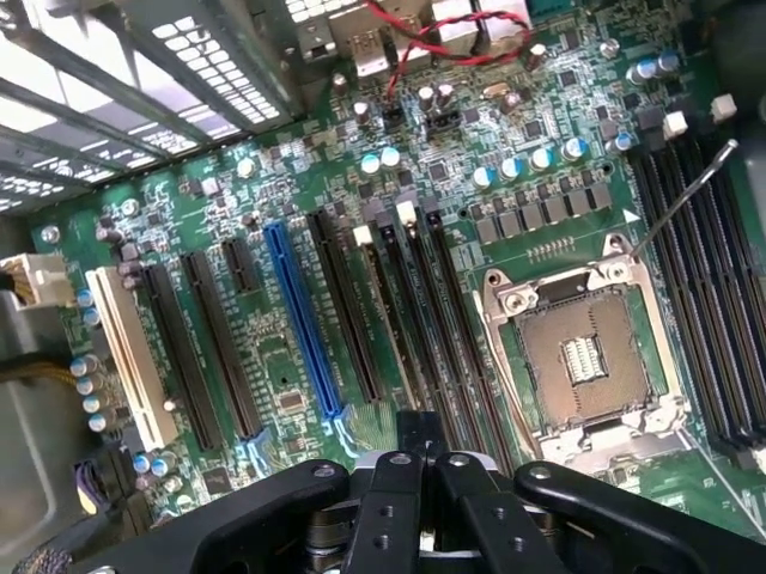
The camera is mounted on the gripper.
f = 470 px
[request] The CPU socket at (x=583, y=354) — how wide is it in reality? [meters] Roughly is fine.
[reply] 0.08 m.
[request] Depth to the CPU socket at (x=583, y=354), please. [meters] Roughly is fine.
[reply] 0.21 m.
